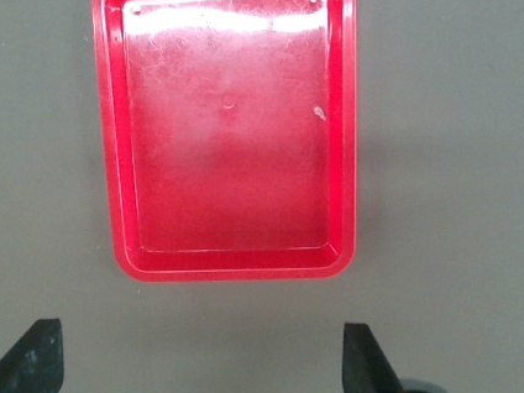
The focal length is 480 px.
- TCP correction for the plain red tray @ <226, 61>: 1 millimetre right, 123 millimetres up
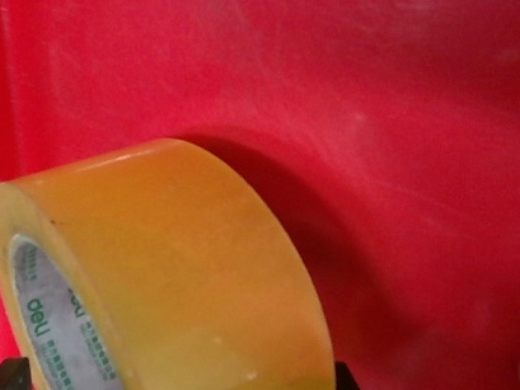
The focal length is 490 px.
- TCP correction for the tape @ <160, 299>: 0 millimetres left, 45 millimetres up
